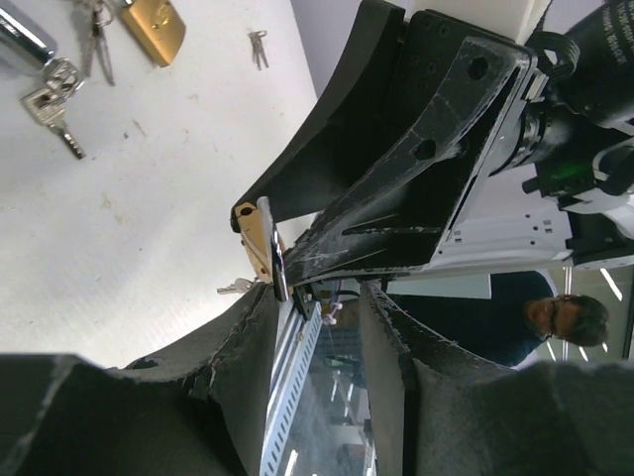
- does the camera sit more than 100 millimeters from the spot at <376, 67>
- Yes.
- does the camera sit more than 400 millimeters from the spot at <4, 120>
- No.
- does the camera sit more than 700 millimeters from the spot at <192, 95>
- No.
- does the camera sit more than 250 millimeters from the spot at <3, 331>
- No.
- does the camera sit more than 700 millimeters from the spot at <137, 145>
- No.
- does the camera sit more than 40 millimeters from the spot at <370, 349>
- Yes.
